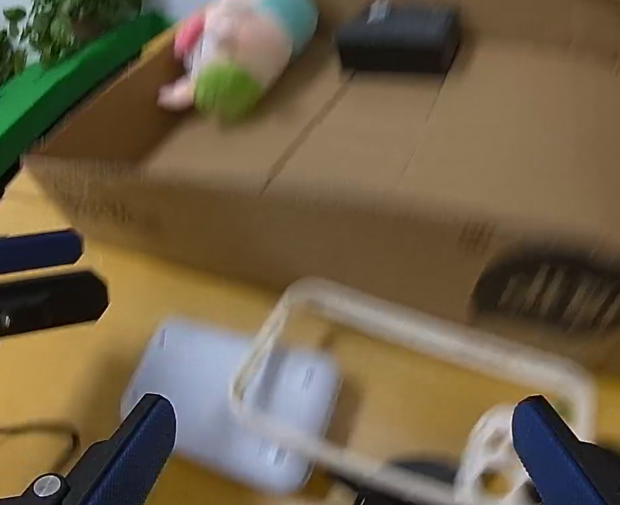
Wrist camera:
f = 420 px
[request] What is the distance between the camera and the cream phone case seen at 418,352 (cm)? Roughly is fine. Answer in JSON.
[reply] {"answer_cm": 19}
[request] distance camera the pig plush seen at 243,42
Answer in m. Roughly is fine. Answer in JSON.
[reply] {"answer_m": 0.31}
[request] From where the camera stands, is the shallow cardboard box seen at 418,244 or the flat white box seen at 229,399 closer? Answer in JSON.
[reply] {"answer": "shallow cardboard box"}
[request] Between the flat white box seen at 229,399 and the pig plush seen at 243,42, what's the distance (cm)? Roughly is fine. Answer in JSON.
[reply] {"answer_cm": 28}
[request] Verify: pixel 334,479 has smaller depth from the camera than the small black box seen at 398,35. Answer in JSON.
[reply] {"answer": true}
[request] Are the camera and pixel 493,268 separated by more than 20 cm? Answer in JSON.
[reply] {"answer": false}
